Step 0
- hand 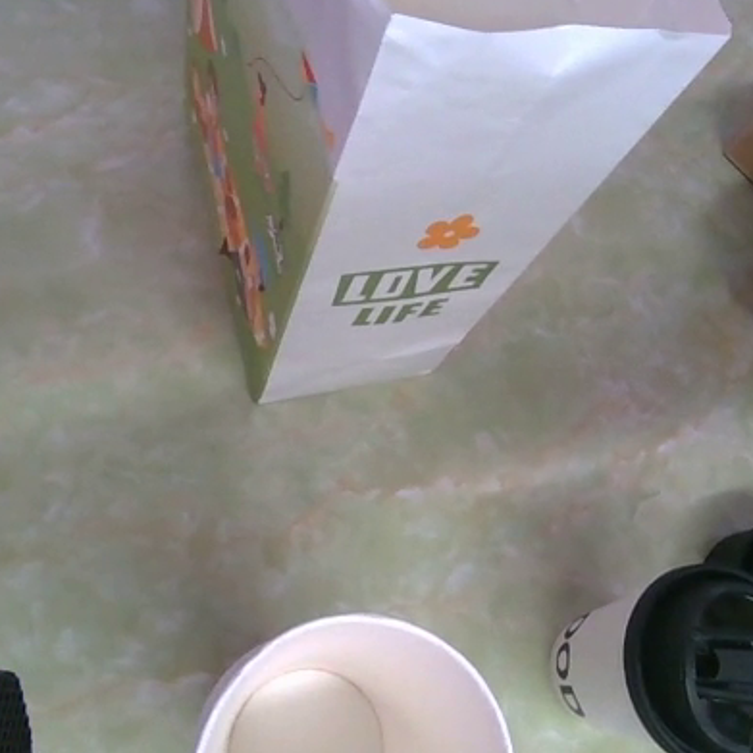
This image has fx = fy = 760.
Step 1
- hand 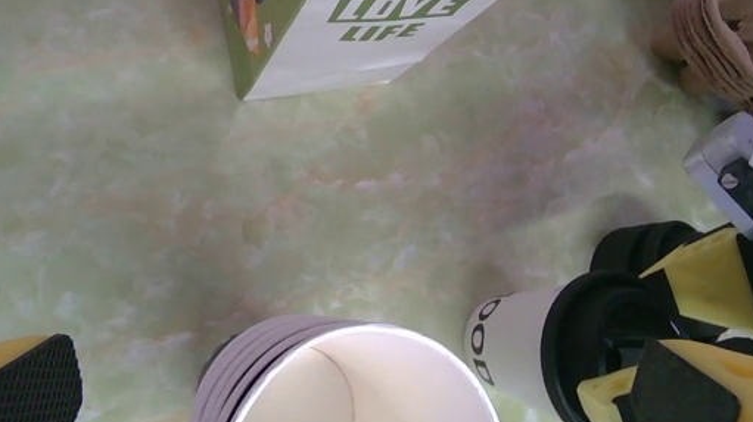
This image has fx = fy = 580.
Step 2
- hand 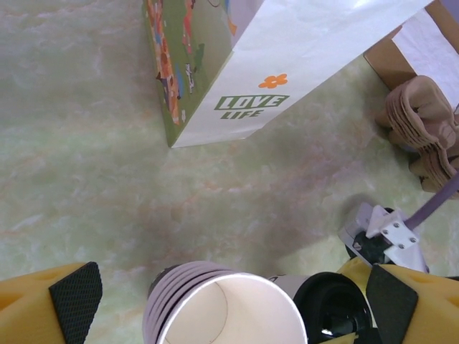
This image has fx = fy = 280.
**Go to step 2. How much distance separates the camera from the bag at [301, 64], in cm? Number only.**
21.8

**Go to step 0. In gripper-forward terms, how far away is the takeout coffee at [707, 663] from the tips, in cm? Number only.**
15.9

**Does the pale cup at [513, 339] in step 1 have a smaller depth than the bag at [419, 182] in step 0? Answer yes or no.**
No

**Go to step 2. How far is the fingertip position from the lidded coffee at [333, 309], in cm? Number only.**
21.0

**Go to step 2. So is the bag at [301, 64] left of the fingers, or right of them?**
right

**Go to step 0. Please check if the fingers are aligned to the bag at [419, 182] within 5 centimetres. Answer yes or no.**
Yes

